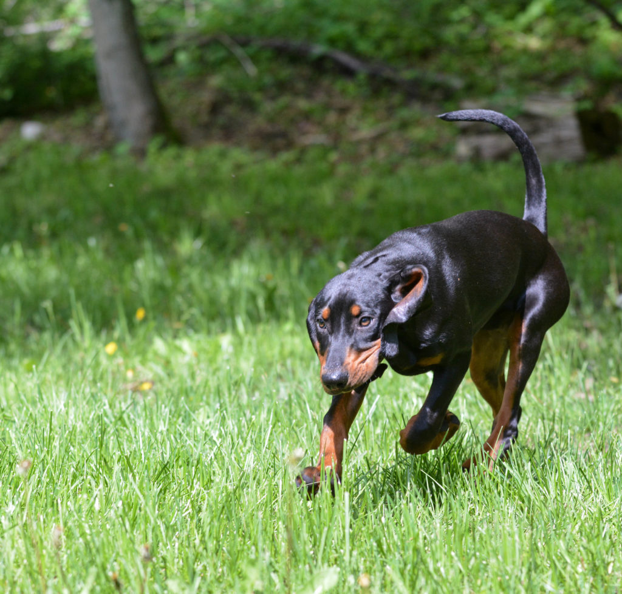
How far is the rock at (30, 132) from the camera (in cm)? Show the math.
Opposite edges: (20, 130), (44, 130)
Real size ~ 37.3 cm
Size in pixels = 44 - 20 = 24 px
Focal length ~ 720 px
Depth = focal length * real size / size in pixels = 720 * 37.3 / 24 = 1119.0 cm
